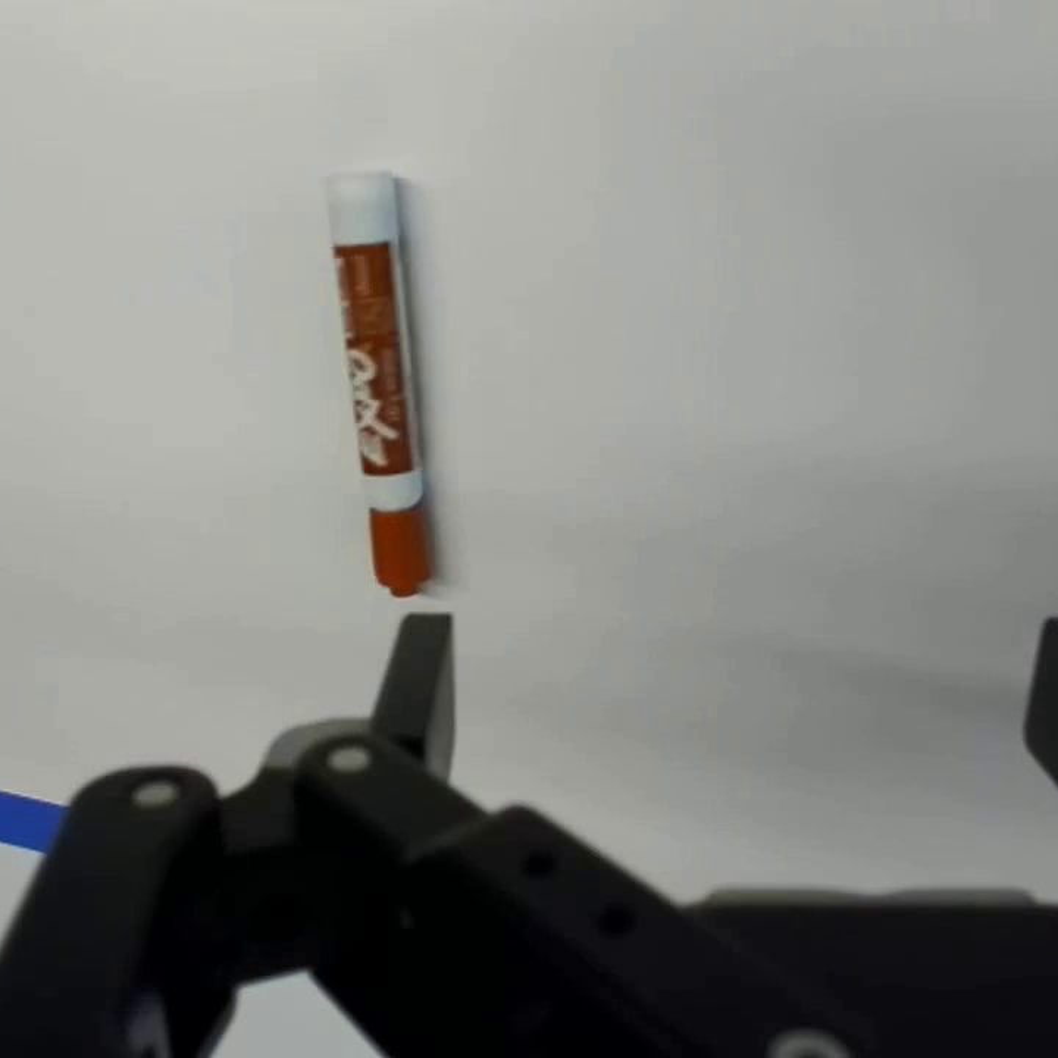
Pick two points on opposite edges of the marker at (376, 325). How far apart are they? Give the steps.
True size: about 12.3 cm
Edge pixels: (364, 173), (400, 596)
Apparent size = sqrt((400 - 364)^2 + (596 - 173)^2) = 425 px
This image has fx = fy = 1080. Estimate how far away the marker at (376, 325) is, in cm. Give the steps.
Depth = focal length * true size / apparent size = 1080 * 12.3 / 425 = 31.3 cm
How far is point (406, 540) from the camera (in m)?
0.323
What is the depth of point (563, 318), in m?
0.301
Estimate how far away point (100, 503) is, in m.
0.352
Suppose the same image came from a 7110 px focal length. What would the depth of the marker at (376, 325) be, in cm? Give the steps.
Depth = focal length * true size / apparent size = 7110 * 12.3 / 425 = 205.8 cm
